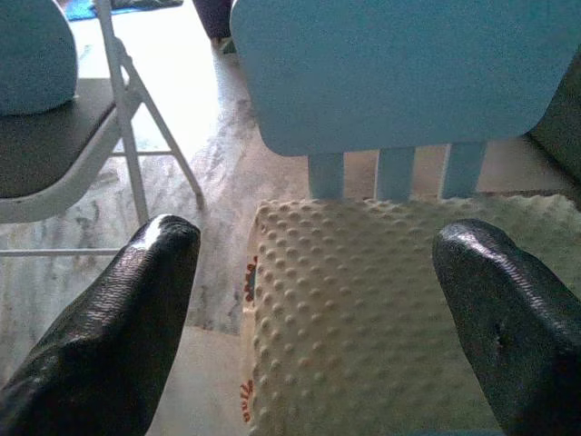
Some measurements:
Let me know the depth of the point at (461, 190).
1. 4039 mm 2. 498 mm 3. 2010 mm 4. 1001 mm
2

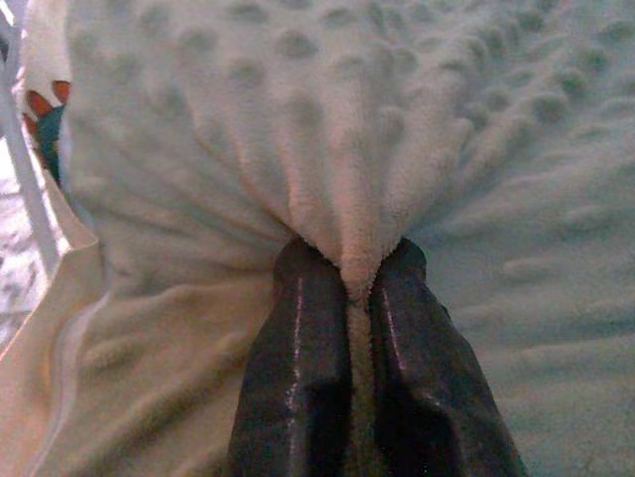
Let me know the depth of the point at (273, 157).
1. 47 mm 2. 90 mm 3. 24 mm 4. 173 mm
2

